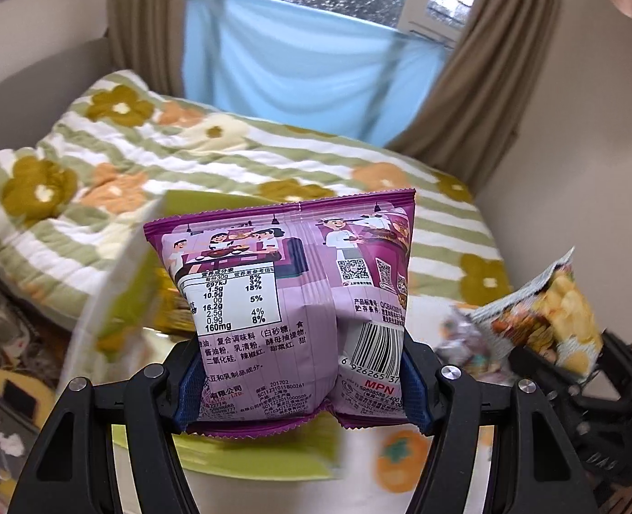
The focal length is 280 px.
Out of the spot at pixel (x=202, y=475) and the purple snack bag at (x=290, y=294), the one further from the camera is the spot at pixel (x=202, y=475).
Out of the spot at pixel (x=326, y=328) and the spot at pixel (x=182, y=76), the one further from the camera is the spot at pixel (x=182, y=76).
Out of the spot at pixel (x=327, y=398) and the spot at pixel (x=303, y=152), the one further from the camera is the spot at pixel (x=303, y=152).
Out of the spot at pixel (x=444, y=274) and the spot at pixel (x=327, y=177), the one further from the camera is the spot at pixel (x=327, y=177).
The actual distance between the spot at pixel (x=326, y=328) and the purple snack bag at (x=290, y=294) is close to 15 millimeters.
